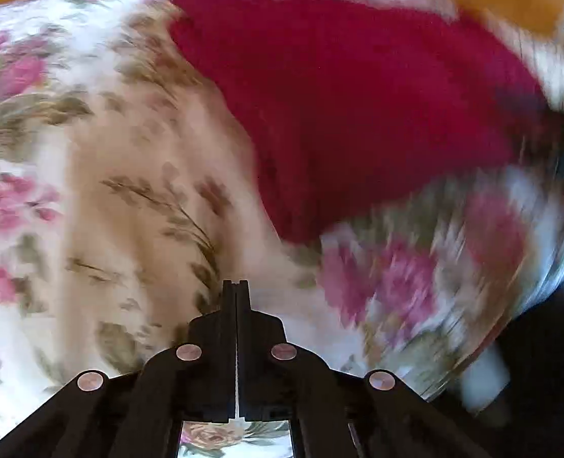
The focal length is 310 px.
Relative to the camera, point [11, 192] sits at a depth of 0.113 meters.
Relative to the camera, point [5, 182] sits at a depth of 0.114 meters.
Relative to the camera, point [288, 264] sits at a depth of 0.138 meters.
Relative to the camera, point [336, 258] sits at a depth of 0.143 meters.
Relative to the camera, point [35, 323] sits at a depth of 0.094 meters.
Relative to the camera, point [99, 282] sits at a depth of 0.109 meters.
